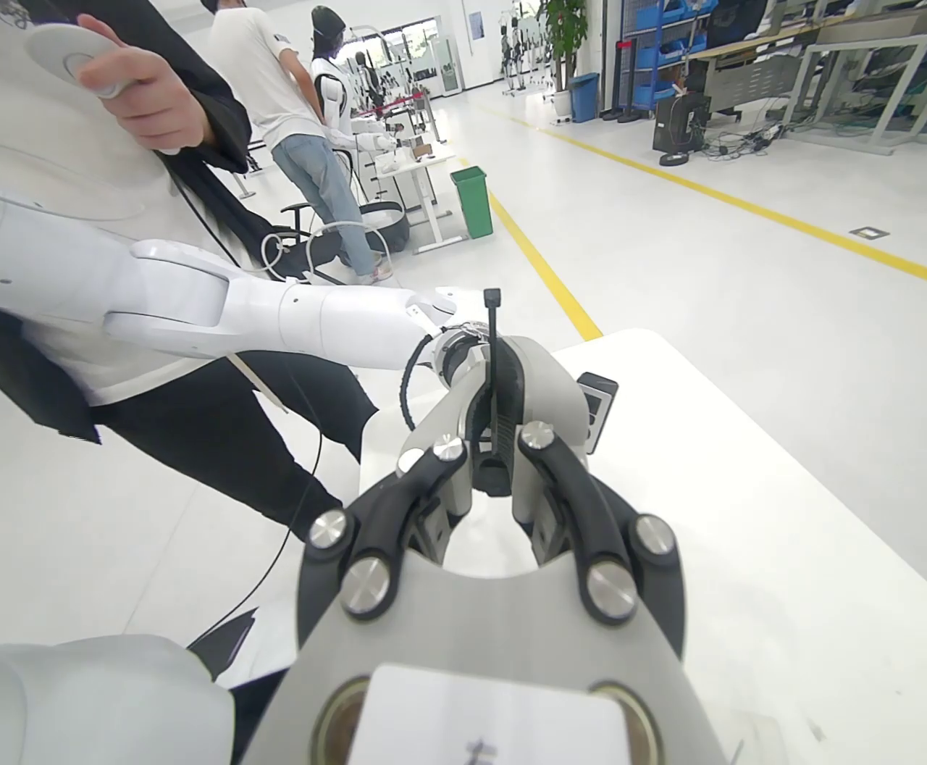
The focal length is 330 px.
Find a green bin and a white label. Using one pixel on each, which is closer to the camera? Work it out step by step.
Green bin: pixel (471, 182), depth: about 247.8 cm
White label: pixel (420, 716), depth: about 4.4 cm
Comparison: 4.4 < 247.8
Answer: white label
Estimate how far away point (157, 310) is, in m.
0.340
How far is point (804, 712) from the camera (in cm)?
27.9
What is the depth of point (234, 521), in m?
1.316
